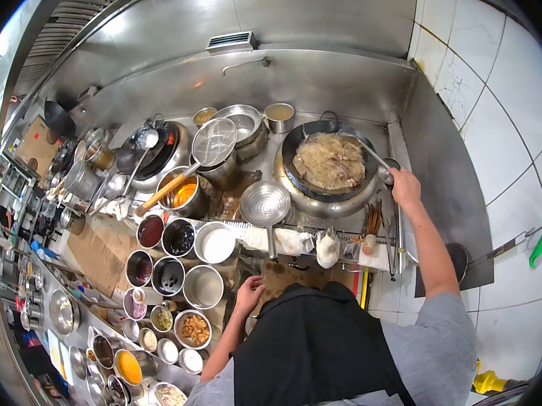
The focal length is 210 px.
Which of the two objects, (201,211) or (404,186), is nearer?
(404,186)

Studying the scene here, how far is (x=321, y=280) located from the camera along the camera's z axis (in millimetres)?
1366

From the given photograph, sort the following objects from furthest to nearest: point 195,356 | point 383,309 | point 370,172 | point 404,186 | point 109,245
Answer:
point 109,245, point 383,309, point 370,172, point 195,356, point 404,186

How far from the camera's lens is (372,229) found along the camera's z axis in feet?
2.634

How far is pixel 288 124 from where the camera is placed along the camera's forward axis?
1.142 m

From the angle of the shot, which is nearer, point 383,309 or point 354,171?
point 354,171

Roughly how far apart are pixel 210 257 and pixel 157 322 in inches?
15.92

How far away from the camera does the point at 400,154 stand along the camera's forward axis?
37.23 inches

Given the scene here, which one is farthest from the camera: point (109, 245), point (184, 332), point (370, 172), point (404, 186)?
point (109, 245)

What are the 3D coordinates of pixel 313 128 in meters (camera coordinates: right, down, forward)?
(0.208, -0.363, 0.951)

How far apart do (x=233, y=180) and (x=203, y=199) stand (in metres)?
0.179

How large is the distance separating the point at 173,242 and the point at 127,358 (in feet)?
1.903

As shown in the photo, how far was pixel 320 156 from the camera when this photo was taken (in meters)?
0.904

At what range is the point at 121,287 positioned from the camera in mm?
1449

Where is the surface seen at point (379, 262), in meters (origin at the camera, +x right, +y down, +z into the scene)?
(0.450, 0.242, 0.748)

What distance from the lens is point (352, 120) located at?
1139 millimetres

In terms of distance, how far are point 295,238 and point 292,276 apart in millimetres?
715

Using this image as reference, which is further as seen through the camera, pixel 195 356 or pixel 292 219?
pixel 292 219

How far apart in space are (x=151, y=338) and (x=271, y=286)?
934mm

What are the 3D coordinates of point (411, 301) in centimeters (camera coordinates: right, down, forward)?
(62.1, 42.8, 68.1)

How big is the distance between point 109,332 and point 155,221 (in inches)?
26.62

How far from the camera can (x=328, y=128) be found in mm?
941

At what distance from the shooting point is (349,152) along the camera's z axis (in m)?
0.893
